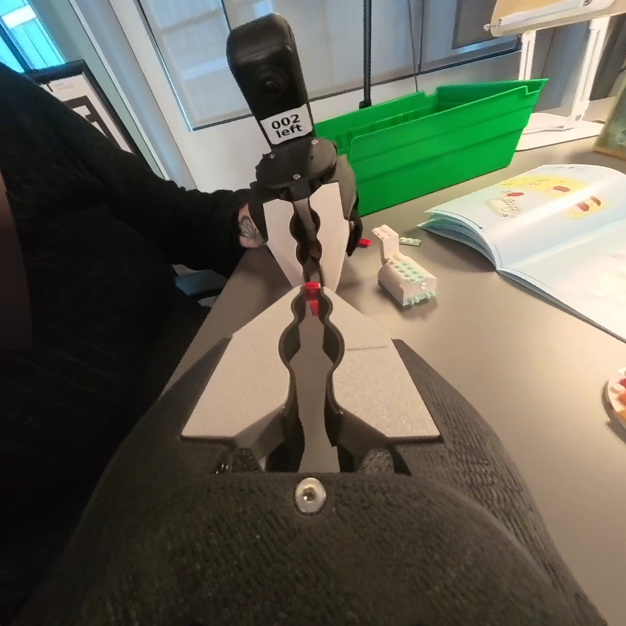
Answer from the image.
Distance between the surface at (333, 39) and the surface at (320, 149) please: 287.1 cm
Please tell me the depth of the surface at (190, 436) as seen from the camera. 6.5 cm
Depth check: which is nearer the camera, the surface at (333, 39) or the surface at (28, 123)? the surface at (28, 123)
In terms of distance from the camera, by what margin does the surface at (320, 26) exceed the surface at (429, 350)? 192.9 cm
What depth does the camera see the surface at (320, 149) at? 22.5 cm
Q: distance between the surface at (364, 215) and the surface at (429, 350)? 25.5 cm
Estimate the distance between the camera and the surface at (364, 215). 38.6 cm
